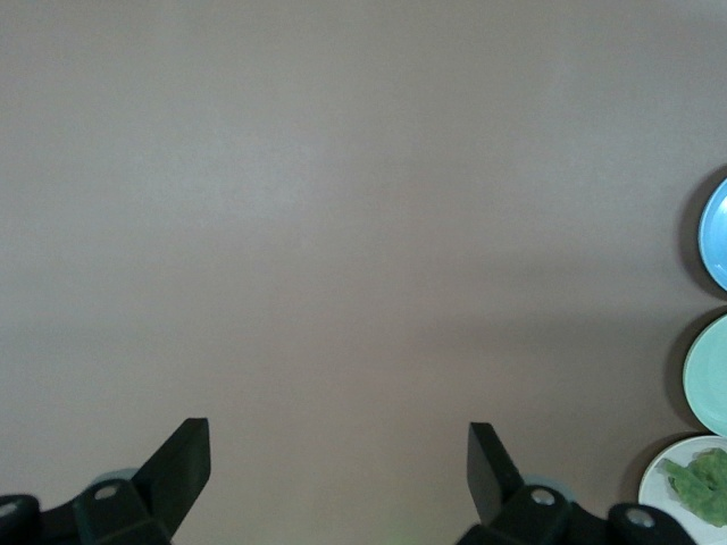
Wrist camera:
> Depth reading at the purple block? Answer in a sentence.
There isn't a purple block in this view.
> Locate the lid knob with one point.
This photo doesn't show any lid knob.
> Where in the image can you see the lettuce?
(703, 475)
